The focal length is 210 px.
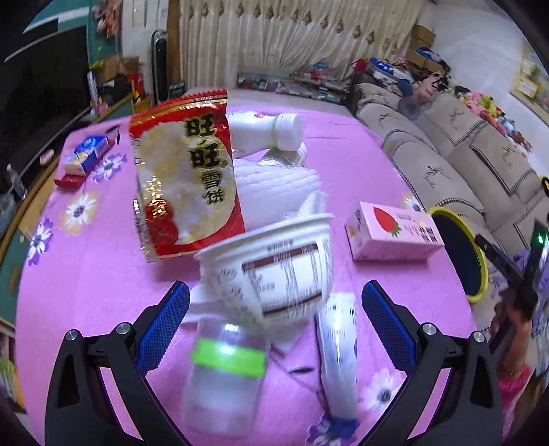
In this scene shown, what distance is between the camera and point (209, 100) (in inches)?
4.03

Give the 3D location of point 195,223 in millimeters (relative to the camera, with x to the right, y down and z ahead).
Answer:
(-50, -2, 132)

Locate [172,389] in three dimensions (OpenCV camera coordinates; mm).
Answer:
(-76, 124, 111)

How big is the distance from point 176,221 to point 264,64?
2.847 meters

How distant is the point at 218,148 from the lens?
0.115m

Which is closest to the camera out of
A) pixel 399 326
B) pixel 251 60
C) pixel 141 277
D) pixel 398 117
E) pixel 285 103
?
pixel 399 326

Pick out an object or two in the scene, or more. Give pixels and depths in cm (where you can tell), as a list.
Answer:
- white bottle (264,132): 20.3 cm
- white tube (338,353): 13.2 cm
- pink strawberry carton (395,237): 18.5 cm
- small box (88,156)
- green band (229,357)
- white tub (275,268): 9.8 cm

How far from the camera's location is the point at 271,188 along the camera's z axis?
0.148 metres

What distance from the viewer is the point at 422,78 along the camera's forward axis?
1.465 meters

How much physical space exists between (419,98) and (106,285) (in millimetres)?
2608

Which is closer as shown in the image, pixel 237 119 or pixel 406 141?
pixel 237 119

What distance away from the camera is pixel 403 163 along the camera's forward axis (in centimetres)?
114.9

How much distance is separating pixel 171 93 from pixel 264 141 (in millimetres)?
2535

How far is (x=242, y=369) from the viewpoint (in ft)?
0.313

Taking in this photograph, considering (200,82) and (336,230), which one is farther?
(200,82)

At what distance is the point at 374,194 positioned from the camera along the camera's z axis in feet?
0.919

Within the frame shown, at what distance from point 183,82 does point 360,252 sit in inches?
113.93

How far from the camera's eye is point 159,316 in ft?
0.247
